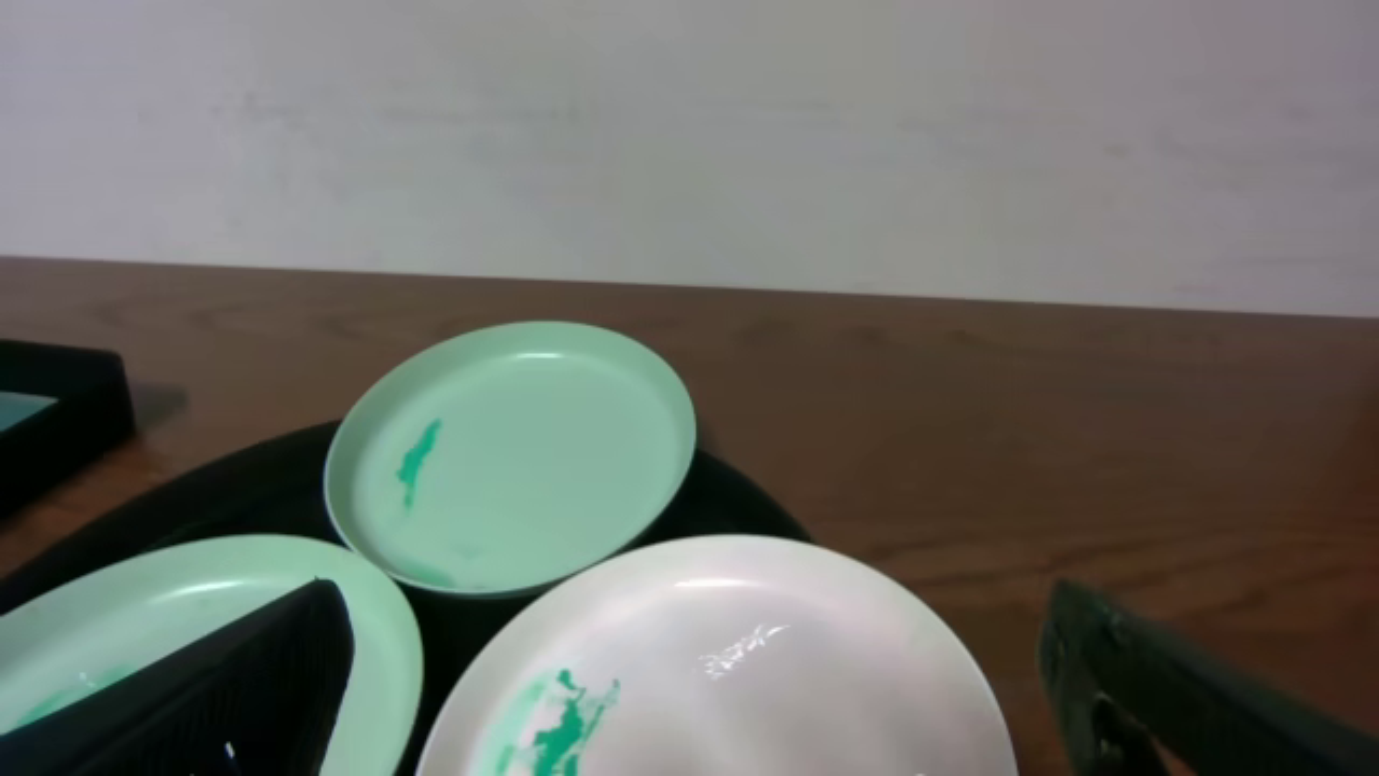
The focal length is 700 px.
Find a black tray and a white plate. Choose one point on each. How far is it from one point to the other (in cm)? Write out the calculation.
Black tray: pixel (251, 494), depth ≈ 35.8 cm
White plate: pixel (729, 654), depth ≈ 26.9 cm
Difference across the image ≈ 24.5 cm
Depth difference = 35.8 − 26.9 = 8.9 cm
Straight-line distance = √(difference across the image² + depth difference²) = √(24.5² + 8.9²) = 26.1 cm
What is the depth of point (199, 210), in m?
0.62
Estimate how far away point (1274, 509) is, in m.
0.36
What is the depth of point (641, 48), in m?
0.52
